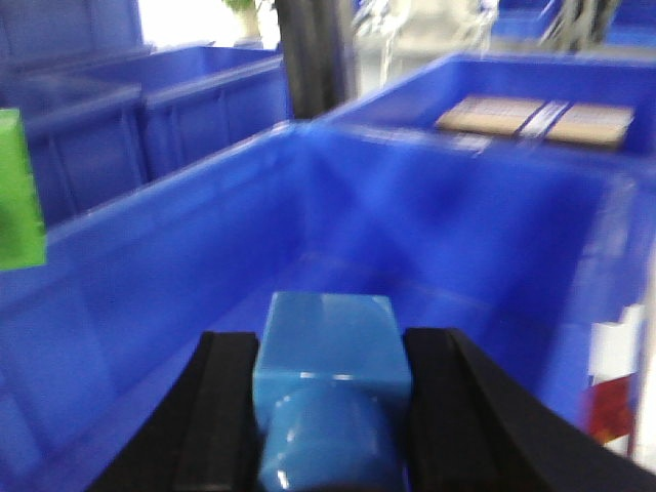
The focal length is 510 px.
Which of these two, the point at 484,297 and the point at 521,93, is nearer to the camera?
the point at 484,297

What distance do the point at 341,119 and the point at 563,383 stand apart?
0.453 m

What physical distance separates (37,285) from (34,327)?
0.029m

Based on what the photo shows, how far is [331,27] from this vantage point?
75.7 centimetres

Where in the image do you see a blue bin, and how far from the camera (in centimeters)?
(460,226), 49.5 centimeters

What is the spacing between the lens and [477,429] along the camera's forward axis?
0.273 feet

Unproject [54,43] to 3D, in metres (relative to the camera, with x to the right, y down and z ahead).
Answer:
(-0.481, -0.328, 0.897)

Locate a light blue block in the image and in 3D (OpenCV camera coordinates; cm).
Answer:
(333, 320), at (0.1, 2.0, 10.9)

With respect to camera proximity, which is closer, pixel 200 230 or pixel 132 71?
pixel 200 230

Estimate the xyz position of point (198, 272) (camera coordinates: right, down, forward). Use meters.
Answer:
(-0.115, 0.038, 0.448)

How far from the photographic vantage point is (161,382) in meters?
0.421

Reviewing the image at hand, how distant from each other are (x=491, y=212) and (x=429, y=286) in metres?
0.111

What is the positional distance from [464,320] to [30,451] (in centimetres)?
37.5

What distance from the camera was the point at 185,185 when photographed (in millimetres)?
413

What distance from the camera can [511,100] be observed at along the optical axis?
0.915 metres

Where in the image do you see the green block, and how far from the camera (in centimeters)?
[17,195], 21.5 centimeters

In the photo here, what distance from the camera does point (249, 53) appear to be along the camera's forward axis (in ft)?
3.401

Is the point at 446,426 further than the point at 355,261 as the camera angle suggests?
No

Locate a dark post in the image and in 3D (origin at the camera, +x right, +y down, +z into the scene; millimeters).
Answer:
(314, 56), at (-21, -267, 782)

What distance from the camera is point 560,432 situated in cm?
7.5

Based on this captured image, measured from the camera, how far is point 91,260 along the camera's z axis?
35.2cm
